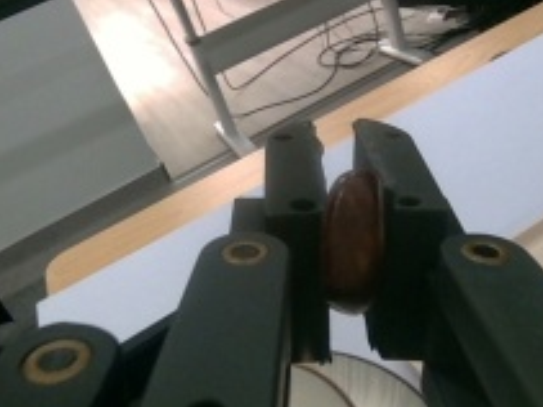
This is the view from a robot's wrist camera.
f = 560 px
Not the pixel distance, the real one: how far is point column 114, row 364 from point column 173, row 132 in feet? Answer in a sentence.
The real-world distance between point column 114, row 364 and point column 173, row 132 is approximately 7.4 ft.
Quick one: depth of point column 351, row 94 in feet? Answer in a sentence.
The z-distance from the camera to point column 351, row 94 is 6.8 ft.
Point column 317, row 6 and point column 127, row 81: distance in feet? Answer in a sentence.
Point column 317, row 6 and point column 127, row 81 are 4.4 ft apart.
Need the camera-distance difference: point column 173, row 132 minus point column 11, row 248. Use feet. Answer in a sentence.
Behind point column 11, row 248, at a greater camera distance, sits point column 173, row 132, by 1.4 ft.
